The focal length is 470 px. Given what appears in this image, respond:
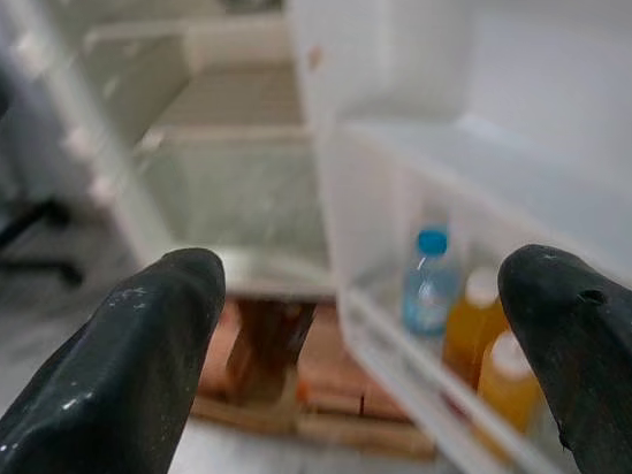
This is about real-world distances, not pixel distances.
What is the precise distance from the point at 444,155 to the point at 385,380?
1.013 ft

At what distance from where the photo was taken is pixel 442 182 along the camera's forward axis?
333 millimetres

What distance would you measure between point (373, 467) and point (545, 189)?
663 mm

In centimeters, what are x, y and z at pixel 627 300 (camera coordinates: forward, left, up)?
(6.8, -4.7, -1.0)

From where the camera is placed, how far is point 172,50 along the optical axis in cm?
85.4

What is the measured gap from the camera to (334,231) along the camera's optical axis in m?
0.513

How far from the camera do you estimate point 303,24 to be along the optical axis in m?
0.384

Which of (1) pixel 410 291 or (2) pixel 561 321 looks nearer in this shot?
(2) pixel 561 321

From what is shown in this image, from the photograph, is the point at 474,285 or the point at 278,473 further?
the point at 278,473

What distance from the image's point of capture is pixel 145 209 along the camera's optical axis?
818mm

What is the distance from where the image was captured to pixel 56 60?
2.061ft

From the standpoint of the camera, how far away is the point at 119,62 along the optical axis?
731 mm

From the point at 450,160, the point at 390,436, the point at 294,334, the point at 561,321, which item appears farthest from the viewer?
the point at 294,334

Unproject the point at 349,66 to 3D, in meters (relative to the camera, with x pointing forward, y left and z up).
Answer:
(0.408, -0.029, 0.148)

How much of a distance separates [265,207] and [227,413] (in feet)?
1.278

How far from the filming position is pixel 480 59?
33.3 cm

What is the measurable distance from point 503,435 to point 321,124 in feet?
1.036

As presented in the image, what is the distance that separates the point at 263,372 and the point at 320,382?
0.209 metres

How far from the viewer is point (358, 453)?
0.814 meters

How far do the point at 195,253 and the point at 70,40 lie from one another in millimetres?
676

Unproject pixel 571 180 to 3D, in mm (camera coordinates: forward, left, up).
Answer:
(292, -163, 36)

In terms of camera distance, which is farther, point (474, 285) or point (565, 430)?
point (474, 285)

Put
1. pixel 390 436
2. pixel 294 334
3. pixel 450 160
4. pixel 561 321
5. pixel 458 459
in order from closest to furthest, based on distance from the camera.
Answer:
pixel 561 321 → pixel 450 160 → pixel 458 459 → pixel 390 436 → pixel 294 334
